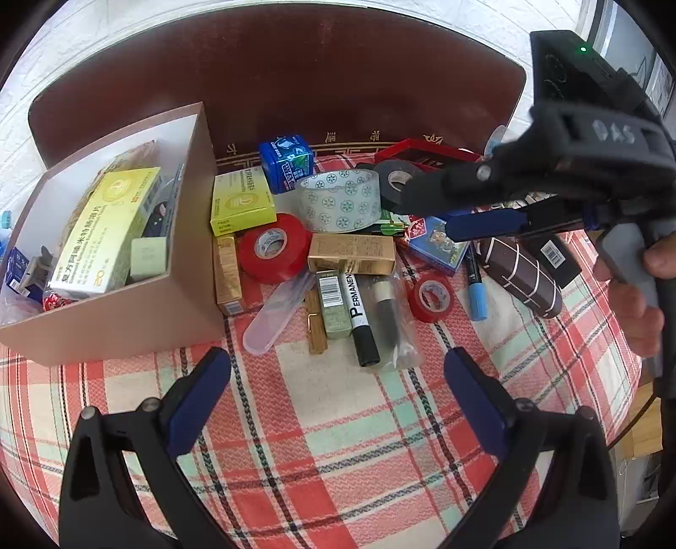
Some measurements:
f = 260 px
Comparing how far the plaid cloth and the cardboard box at pixel 360,254 are from the camera, the nearer is the plaid cloth.
The width across the cardboard box at pixel 360,254 works out to 36 millimeters.
The physical length of the cardboard box at pixel 360,254 comes to roughly 81 millimeters.
